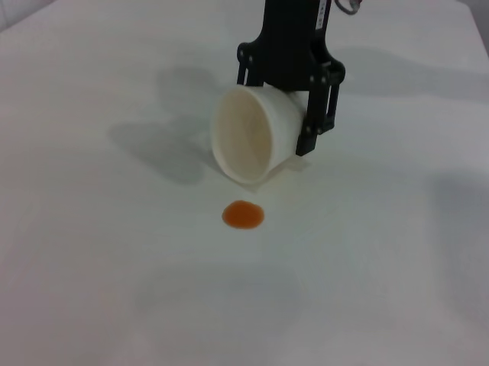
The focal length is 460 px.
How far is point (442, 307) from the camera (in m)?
0.303
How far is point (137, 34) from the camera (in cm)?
58.5
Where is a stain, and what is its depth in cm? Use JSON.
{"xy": [244, 215], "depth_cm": 35.3}
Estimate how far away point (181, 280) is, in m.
0.301
